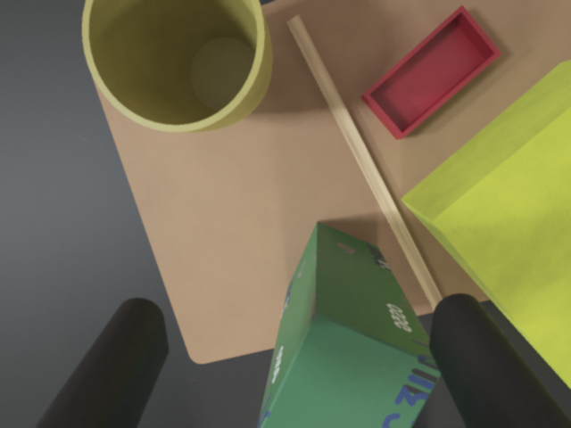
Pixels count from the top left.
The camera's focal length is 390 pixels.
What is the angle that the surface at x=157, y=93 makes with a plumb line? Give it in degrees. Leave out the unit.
7
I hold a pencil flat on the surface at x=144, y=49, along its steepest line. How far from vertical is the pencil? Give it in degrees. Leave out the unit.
7
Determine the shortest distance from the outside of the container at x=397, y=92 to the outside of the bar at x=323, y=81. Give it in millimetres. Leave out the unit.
12
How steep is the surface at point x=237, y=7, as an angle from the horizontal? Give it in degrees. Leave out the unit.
82
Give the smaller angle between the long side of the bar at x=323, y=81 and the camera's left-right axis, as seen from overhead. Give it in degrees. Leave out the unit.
62
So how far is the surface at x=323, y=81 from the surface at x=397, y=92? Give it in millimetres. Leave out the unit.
48
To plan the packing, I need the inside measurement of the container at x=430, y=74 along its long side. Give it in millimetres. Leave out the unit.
68
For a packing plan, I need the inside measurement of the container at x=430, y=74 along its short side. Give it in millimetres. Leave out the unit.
31
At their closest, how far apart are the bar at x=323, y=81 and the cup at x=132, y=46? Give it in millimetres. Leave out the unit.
24
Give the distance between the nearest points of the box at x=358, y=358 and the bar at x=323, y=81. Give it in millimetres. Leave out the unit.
14
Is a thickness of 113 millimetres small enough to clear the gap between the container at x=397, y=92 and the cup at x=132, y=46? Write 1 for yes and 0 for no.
0
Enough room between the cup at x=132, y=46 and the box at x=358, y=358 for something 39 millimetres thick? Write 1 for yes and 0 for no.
1
